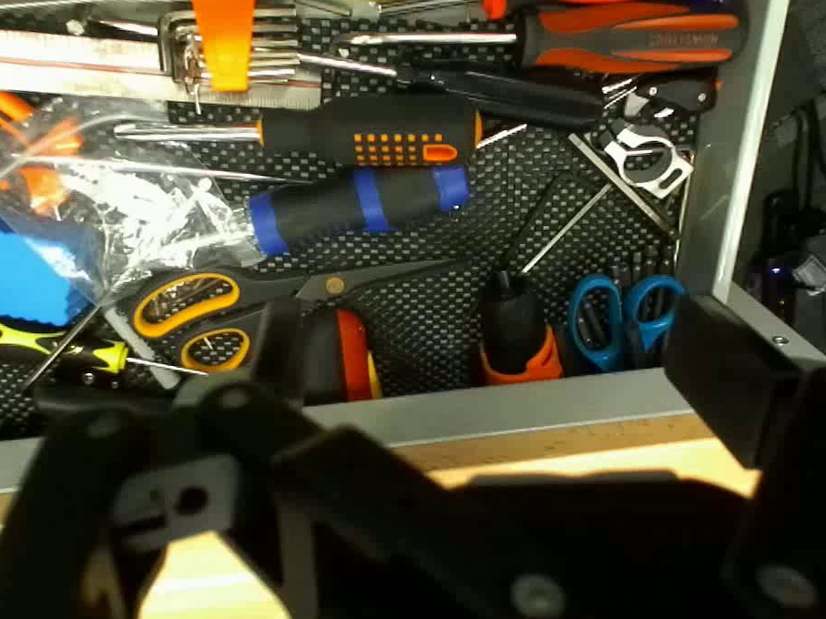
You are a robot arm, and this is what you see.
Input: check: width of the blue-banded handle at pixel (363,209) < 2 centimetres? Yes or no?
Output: no
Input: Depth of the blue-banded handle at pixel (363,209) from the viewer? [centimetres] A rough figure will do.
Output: ~34 centimetres
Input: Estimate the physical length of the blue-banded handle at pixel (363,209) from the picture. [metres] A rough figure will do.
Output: ~0.11 metres
